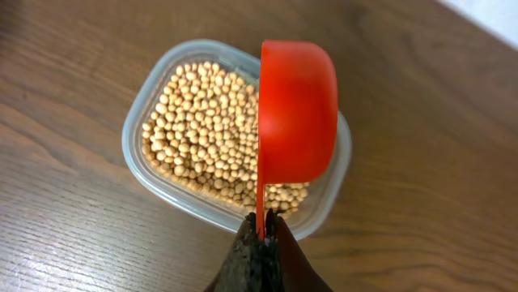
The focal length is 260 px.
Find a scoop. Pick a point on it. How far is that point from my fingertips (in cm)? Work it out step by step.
Where the fingertips would meet: pixel (255, 241), depth ≈ 9.5 cm
Scoop: pixel (297, 118), depth ≈ 9.3 cm
Forward = object depth - fingertip depth = 9.3 - 9.5 = -0.2 cm
Right of the fingertips ≈ 1.5 cm
Down from the fingertips ≈ -4.4 cm
Distance = √(forward² + right² + down²) = √((-0.2)² + 1.5² + (-4.4)²) = 4.7 cm
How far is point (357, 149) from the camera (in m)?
0.288
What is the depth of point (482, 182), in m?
0.323
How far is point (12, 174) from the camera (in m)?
0.218
